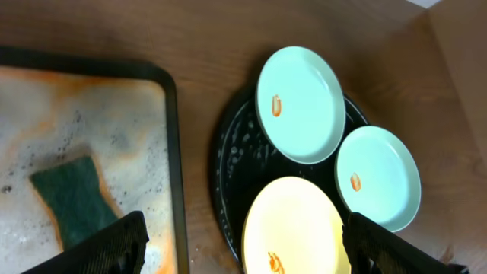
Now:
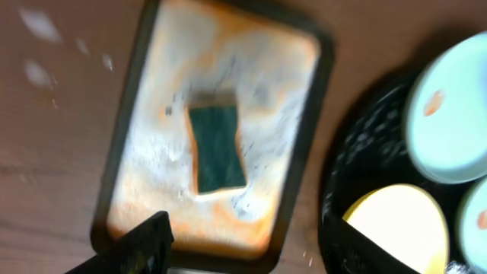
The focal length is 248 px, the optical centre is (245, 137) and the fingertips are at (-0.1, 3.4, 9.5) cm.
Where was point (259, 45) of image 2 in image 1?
[102, 97]
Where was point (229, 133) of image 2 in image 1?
[89, 185]
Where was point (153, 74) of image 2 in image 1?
out of view
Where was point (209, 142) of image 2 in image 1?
[68, 203]
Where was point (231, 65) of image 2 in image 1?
[77, 121]
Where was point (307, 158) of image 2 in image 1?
[183, 184]
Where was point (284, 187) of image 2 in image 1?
[173, 222]
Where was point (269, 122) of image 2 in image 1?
[137, 164]
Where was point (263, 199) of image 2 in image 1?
[157, 242]
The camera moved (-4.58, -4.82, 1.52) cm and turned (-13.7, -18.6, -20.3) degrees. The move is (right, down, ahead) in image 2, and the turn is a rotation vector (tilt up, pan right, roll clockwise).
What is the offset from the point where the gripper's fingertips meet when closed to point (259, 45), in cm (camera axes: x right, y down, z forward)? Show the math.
In image 1: (102, 97)
Lens distortion: small
With the camera's turn undone = (102, 97) rotated by (13.7, 18.6, 20.3) degrees = (218, 8)
Parallax in x = 218 - 259 = -41 px
Pixels from centre = 218 - 245 = -27 px
Depth = (focal length * move right - pixels from centre * move ahead) / parallax = (248 * (-4.58) - (-27) * 1.52) / (-41) = (-1135.84 - (-41.04)) / (-41) = -1094.8 / (-41) = 26.7 cm
Right of the camera = (x - centre x) * depth / focal length = (259 - 245) * 26.7 / 248 = 1.5 cm
Down from the camera = (y - centre y) * depth / focal length = (45 - 137) * 26.7 / 248 = -9.9 cm
Offset = (right, down, depth) - fingertips = (1.5, -9.9, 26.7) - (-0.1, 3.4, 9.5) = (1.6, -13.3, 17.2) cm
If I closed now, would that point be between the fingertips? no
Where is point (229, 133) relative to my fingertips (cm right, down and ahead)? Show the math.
In image 1: (89, 185)
Lens distortion: small
With the camera's turn undone = (89, 185) rotated by (13.7, 18.6, 20.3) degrees = (187, 87)
Parallax in y = 87 - 133 = -46 px
Pixels from centre = 87 - 137 = -50 px
Depth = (focal length * move down - pixels from centre * move ahead) / parallax = (248 * (-4.82) - (-50) * 1.52) / (-46) = (-1195.36 - (-76)) / (-46) = -1119.36 / (-46) = 24.3 cm
Right of the camera = (x - centre x) * depth / focal length = (229 - 245) * 24.3 / 248 = -1.6 cm
Down from the camera = (y - centre y) * depth / focal length = (133 - 137) * 24.3 / 248 = -0.4 cm
Offset = (right, down, depth) - fingertips = (-1.6, -0.4, 24.3) - (-0.1, 3.4, 9.5) = (-1.5, -3.8, 14.8) cm
If I closed now, would that point be between the fingertips? no
